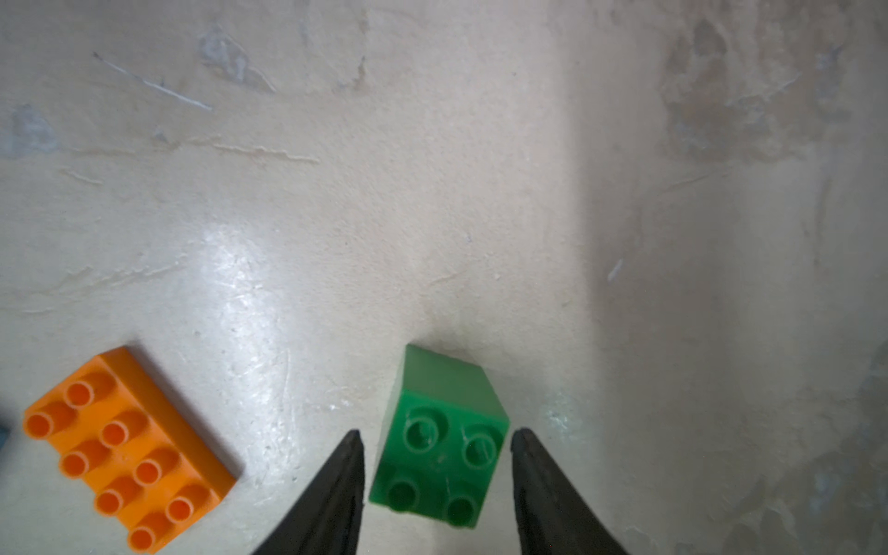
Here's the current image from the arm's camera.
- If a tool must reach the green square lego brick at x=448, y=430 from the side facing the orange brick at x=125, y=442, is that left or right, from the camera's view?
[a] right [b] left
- b
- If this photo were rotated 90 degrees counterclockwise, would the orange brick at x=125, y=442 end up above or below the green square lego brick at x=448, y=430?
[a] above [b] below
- b
